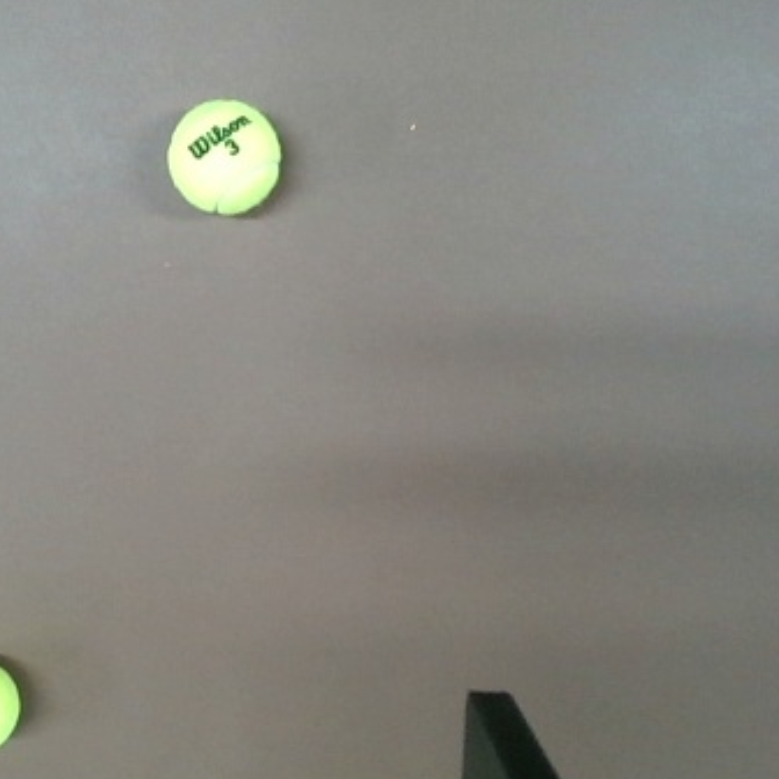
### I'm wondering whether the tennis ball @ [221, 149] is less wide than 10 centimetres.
Yes.

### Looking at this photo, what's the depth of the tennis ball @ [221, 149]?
0.525 metres.

